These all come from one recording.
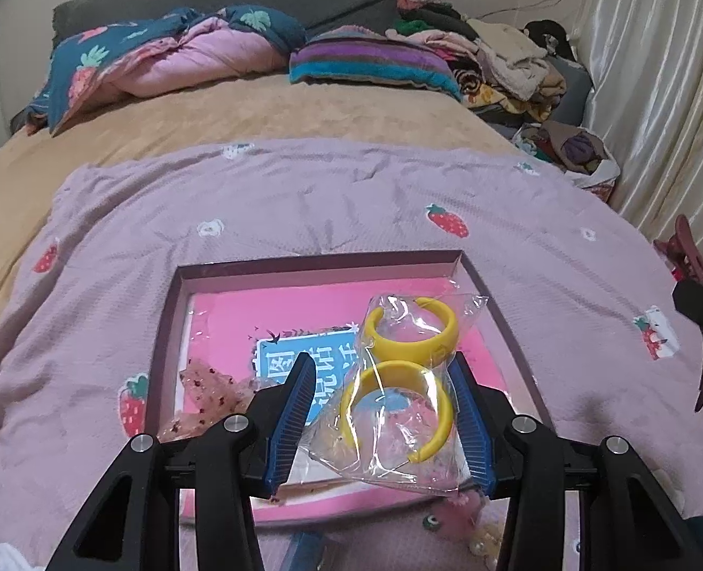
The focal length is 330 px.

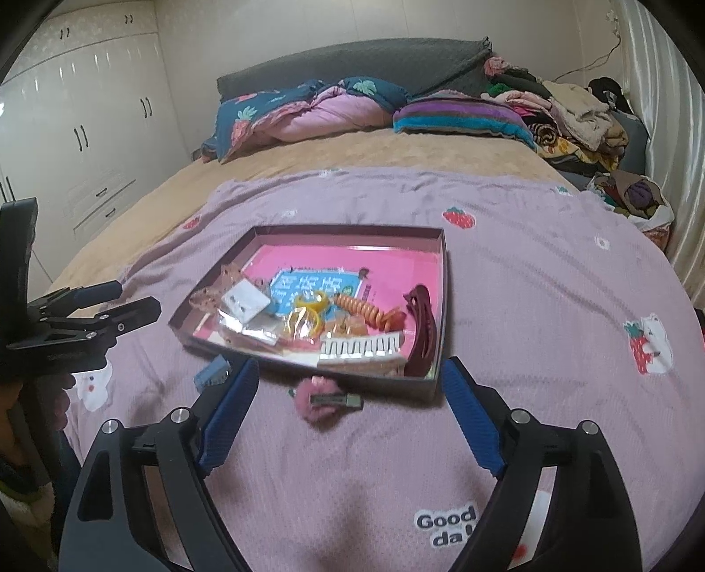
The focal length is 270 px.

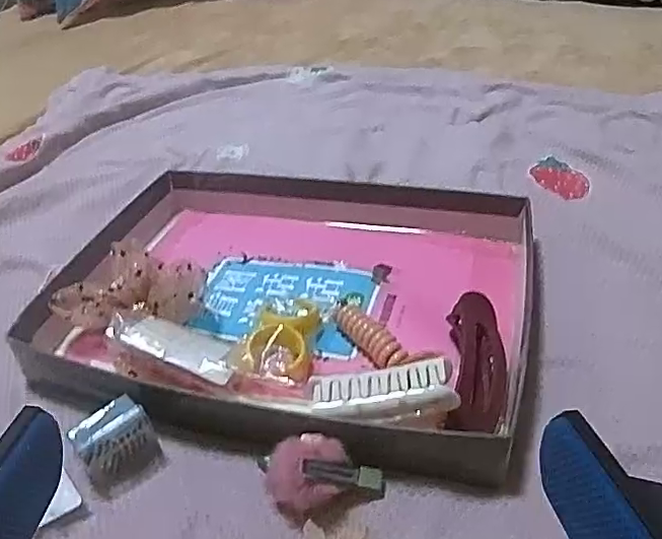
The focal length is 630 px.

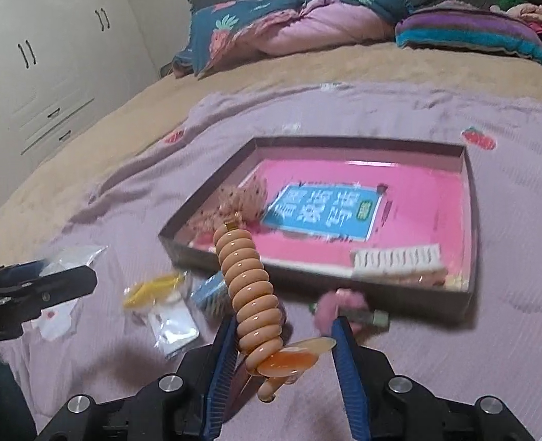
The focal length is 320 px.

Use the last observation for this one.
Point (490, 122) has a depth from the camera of 41.1 cm.
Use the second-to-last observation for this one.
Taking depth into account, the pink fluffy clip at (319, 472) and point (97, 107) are 61.0 cm apart.
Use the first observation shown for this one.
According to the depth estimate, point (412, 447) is 9.0 cm from the camera.
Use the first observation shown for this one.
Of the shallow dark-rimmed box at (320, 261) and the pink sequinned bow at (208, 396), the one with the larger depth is the shallow dark-rimmed box.
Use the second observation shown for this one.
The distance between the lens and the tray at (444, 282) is 27.7 cm.
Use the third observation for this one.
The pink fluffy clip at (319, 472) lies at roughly 27.8 cm from the camera.
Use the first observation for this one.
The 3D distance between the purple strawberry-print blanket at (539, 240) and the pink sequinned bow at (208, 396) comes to 45.7 cm.
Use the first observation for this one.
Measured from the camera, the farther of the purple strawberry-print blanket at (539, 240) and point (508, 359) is the purple strawberry-print blanket at (539, 240).
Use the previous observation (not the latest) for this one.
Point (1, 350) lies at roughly 39.5 cm from the camera.
